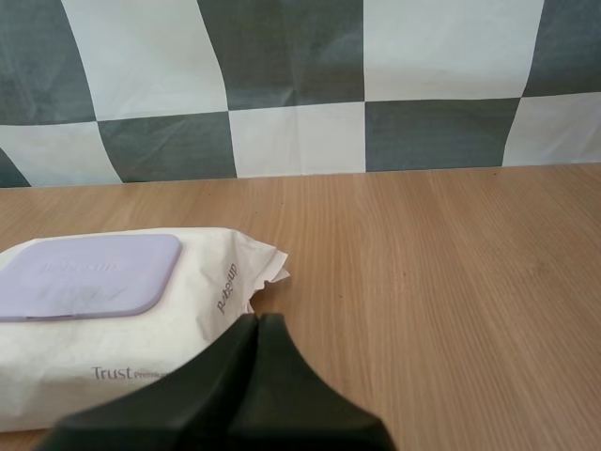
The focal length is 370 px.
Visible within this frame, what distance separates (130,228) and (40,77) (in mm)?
205

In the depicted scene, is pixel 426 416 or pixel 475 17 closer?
pixel 426 416

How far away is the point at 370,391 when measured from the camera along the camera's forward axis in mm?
219

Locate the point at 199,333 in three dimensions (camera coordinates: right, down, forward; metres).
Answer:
(-0.052, 0.052, 0.182)

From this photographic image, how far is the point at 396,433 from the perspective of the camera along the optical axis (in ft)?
0.652

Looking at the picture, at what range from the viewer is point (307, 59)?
37.0 cm

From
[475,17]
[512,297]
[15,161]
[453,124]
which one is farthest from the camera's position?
[15,161]

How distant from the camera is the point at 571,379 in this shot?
214 millimetres

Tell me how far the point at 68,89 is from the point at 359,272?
1.256 ft

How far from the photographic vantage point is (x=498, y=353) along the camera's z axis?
0.758ft

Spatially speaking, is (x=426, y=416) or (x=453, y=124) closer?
(x=426, y=416)

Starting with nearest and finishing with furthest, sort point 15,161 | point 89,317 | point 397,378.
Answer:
point 89,317 → point 397,378 → point 15,161

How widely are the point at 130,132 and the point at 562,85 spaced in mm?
466

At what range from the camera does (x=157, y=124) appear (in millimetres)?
424

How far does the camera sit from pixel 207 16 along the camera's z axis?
34.9 cm

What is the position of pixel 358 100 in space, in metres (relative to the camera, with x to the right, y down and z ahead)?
(0.060, -0.140, 0.393)

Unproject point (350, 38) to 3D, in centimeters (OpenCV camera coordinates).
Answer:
(4.7, -18.6, 35.1)

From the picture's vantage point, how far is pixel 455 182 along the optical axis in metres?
0.398

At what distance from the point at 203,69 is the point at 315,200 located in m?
0.186

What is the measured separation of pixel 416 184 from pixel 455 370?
22.7 centimetres

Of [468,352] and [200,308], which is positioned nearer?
[200,308]

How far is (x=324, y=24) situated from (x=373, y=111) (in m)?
0.102

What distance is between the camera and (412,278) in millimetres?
290
